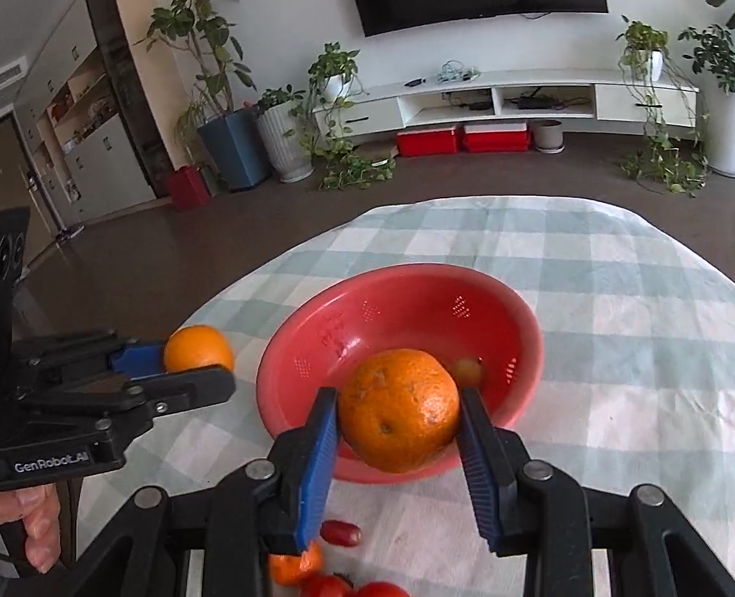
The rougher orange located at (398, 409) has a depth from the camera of 10.1 centimeters.
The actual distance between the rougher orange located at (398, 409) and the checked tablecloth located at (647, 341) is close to 27.1 centimeters.
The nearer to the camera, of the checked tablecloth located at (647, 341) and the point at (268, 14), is the checked tablecloth located at (647, 341).
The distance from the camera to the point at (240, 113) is 221.7 centimeters.
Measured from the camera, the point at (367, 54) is 196.6 centimeters away.
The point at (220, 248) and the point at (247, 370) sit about 172.2 centimeters from each other.
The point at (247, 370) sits 36.0 centimeters from the camera.
